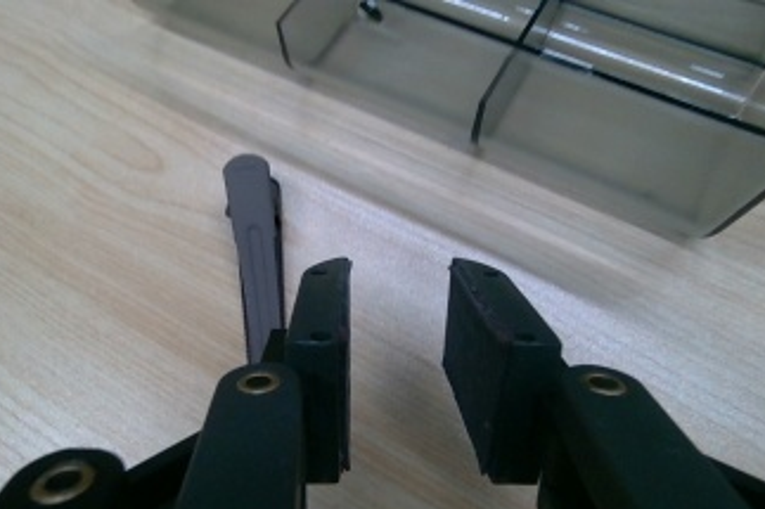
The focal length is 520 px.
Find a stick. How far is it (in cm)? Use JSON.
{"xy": [254, 245], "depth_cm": 13.1}
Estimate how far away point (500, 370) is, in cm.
7.3
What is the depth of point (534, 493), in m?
0.111
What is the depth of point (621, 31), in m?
0.159
